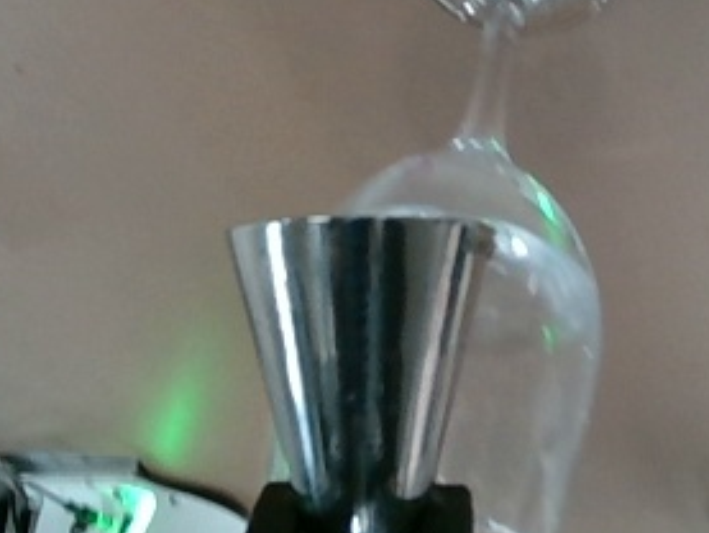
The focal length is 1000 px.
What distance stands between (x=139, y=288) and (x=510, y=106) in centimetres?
29.0

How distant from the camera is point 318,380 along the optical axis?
147 millimetres

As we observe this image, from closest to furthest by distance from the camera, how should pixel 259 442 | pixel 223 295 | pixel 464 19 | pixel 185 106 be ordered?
pixel 464 19 → pixel 185 106 → pixel 223 295 → pixel 259 442

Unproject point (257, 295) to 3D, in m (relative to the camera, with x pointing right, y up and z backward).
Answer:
(-0.015, -0.004, -0.154)

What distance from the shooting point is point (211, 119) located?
0.434 meters

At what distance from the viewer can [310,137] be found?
0.430m

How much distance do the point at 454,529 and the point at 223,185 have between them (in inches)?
13.73

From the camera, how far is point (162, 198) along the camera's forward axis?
19.67 inches

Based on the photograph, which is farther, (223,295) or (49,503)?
(49,503)

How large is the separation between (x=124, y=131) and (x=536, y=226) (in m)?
0.274

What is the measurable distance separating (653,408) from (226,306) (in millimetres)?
259

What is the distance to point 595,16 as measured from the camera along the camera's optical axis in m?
0.332

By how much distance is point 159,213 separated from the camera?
20.19 inches

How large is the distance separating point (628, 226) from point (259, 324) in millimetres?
311

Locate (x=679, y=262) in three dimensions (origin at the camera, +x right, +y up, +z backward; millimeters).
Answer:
(150, 2, -449)

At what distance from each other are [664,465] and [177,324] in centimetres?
32.9

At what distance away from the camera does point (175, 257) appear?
550mm

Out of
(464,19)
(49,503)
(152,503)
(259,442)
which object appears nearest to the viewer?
(464,19)

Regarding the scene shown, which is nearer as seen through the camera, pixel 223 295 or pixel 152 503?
pixel 223 295

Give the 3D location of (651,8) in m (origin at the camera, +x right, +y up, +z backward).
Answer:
(0.100, 0.087, -0.324)

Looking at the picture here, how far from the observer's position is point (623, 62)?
0.349 m

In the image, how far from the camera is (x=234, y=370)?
0.669 m
